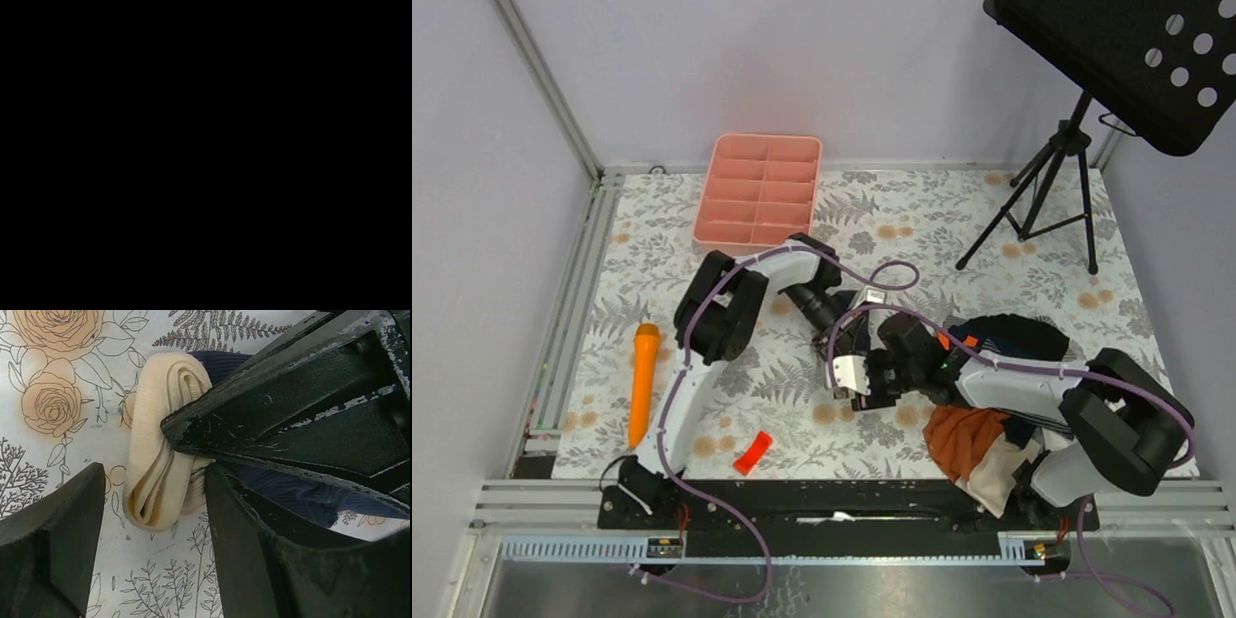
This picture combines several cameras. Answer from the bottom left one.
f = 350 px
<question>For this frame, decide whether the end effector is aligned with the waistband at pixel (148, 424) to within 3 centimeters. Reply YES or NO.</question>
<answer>YES</answer>
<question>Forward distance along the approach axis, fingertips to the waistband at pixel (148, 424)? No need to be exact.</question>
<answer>1 centimeter</answer>
